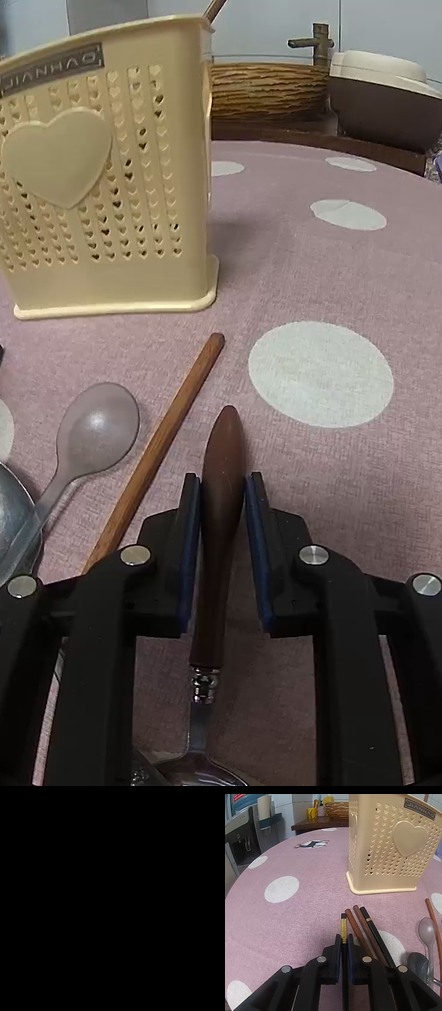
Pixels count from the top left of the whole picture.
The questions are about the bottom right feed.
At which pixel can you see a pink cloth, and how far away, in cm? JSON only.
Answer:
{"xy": [287, 913], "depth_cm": 15.6}

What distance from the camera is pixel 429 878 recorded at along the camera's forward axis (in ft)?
0.685

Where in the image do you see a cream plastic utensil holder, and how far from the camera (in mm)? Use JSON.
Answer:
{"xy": [393, 844], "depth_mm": 109}

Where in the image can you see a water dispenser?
(243, 838)

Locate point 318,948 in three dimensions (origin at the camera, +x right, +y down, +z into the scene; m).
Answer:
(-0.018, 0.052, 0.123)

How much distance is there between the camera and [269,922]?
0.147 m

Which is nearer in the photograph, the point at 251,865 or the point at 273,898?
the point at 273,898

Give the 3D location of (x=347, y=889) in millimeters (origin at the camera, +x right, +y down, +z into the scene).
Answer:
(23, -21, 183)

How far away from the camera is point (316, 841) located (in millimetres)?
340

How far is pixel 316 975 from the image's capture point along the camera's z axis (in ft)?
0.200

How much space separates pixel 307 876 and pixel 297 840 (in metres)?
0.249

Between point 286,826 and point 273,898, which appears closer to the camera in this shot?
point 273,898

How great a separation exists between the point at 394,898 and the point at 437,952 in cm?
11.4

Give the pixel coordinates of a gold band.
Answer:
(343, 926)

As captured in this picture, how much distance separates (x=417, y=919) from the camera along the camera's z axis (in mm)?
139

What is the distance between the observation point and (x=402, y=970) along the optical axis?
57mm

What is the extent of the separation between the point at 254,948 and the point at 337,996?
4.78 inches

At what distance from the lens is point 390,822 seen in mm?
88

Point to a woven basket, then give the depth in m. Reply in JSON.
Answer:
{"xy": [336, 810], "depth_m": 0.572}

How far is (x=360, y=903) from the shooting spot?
0.163 meters

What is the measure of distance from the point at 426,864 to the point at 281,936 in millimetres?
237

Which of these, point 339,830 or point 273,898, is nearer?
point 273,898
